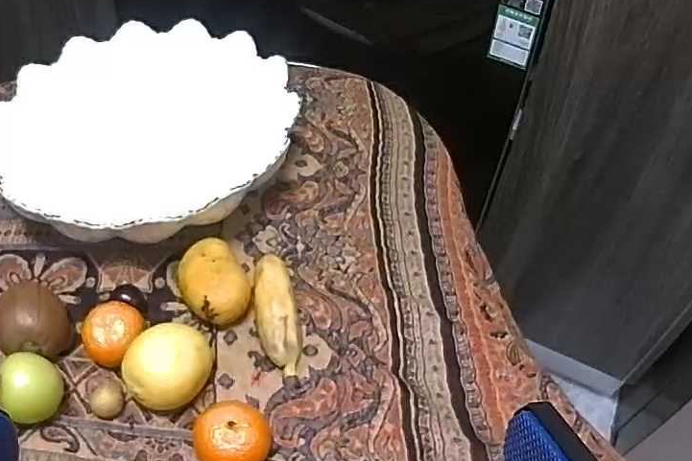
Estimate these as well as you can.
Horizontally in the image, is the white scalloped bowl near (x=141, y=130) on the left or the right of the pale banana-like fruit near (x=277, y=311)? left
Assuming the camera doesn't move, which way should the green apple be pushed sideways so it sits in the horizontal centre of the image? right
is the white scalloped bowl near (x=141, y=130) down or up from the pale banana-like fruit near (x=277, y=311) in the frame up
